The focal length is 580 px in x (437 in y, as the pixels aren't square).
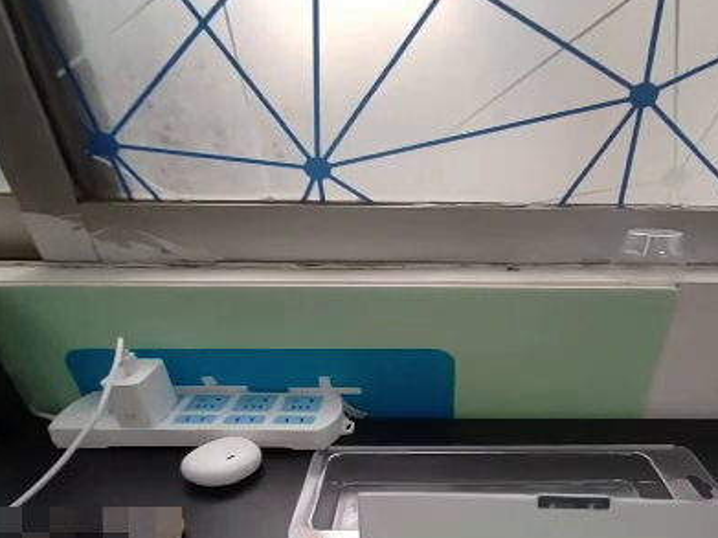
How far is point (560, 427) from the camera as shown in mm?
545

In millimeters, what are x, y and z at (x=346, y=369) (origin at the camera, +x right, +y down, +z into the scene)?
(-11, 123, 530)

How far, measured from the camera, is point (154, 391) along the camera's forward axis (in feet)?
1.609

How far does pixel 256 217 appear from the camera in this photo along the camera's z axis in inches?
21.77

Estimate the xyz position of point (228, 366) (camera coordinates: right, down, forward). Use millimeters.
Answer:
(-117, 119, 537)

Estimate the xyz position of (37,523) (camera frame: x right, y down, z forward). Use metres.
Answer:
(-0.242, 0.255, 0.431)

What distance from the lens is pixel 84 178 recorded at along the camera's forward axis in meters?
0.556

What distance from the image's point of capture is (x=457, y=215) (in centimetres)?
53.3

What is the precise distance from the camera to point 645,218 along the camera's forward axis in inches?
20.13

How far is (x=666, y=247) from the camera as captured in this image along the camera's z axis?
1.511ft

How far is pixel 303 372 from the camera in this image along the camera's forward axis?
21.05 inches

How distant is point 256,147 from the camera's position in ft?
1.756
